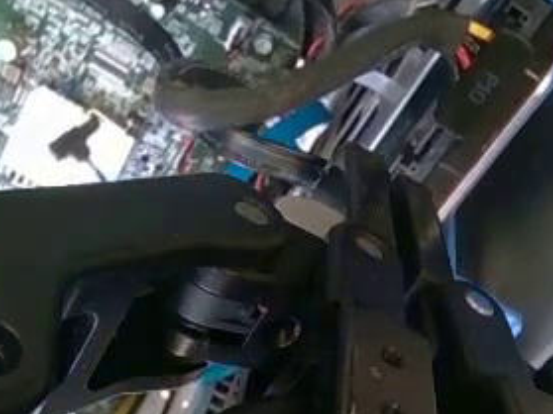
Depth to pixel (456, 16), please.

~6.1in

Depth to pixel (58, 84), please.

~13.0in

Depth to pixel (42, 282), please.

~3.4in

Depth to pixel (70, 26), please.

~12.5in

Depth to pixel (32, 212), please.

~3.8in

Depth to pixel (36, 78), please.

~13.0in

